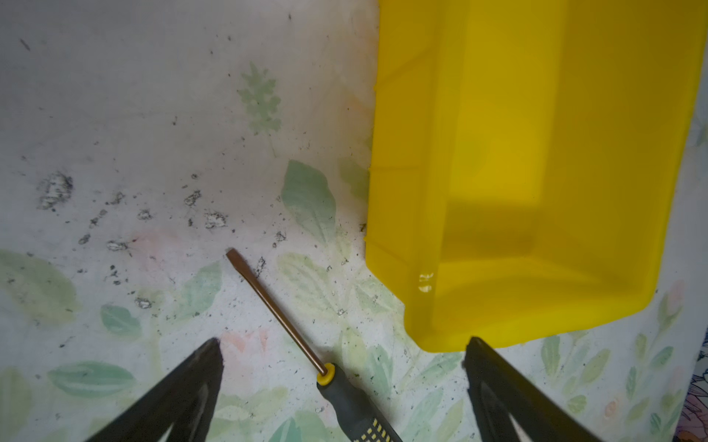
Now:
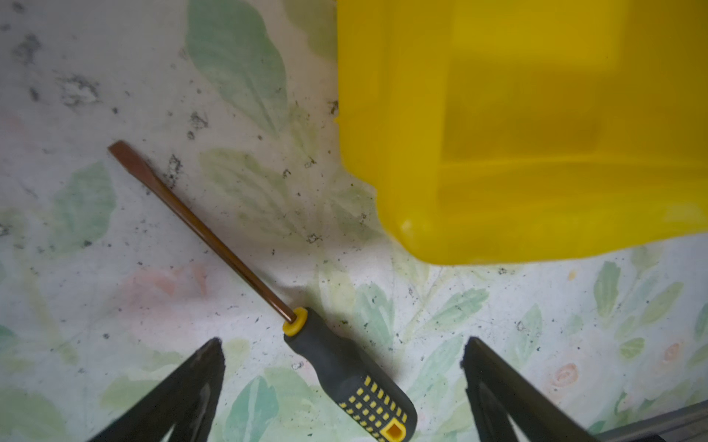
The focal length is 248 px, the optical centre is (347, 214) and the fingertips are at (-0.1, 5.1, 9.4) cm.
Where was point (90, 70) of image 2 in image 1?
[224, 208]
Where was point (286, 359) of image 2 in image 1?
[312, 404]
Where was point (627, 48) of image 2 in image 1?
[546, 194]
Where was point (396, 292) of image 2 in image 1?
[395, 352]
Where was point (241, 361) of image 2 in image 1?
[280, 404]
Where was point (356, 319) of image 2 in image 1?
[365, 373]
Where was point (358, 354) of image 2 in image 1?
[369, 401]
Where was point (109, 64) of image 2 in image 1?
[236, 205]
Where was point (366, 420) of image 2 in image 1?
out of view
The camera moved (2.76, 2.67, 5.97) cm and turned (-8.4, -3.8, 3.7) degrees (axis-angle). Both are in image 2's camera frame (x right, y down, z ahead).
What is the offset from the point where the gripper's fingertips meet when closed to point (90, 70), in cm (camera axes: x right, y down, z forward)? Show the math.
In image 1: (224, 208)
Lens distortion: small
Corrected for the turn = (224, 208) rotated by (8.4, 3.8, -3.7) degrees = (241, 179)
Parallax in x = 241 − 90 = 151 px
Pixels from centre = 241 − 347 = -106 px
Depth = (focal length × move right − pixels from centre × move ahead) ÷ parallax = (248 × 2.76 − (-106) × 5.97) ÷ 151 = (684.48 − (-632.82)) ÷ 151 = 1317.3 ÷ 151 = 8.7 cm
Right of the camera ≈ -9.1 cm
Down from the camera ≈ -4.8 cm
From the fingertips = (right, down, depth) − fingertips = (-9.1, -4.8, 8.7) − (-0.1, 5.1, 9.4) = (-9.0, -9.9, -0.7) cm
Between the fingers? no
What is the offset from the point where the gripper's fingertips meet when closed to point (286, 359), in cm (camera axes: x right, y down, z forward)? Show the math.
In image 1: (312, 404)
Lens distortion: small
Corrected for the turn = (312, 404) rotated by (8.4, 3.8, -3.7) degrees = (341, 352)
Parallax in x = 341 − 286 = 55 px
Pixels from centre = 341 − 347 = -6 px
Depth = (focal length × move right − pixels from centre × move ahead) ÷ parallax = (248 × 2.76 − (-6) × 5.97) ÷ 55 = (684.48 − (-35.82)) ÷ 55 = 720.3 ÷ 55 = 13.1 cm
Right of the camera ≈ -3.2 cm
Down from the camera ≈ 7.2 cm
From the fingertips = (right, down, depth) − fingertips = (-3.2, 7.2, 13.1) − (-0.1, 5.1, 9.4) = (-3.1, 2.1, 3.7) cm
Between the fingers? no
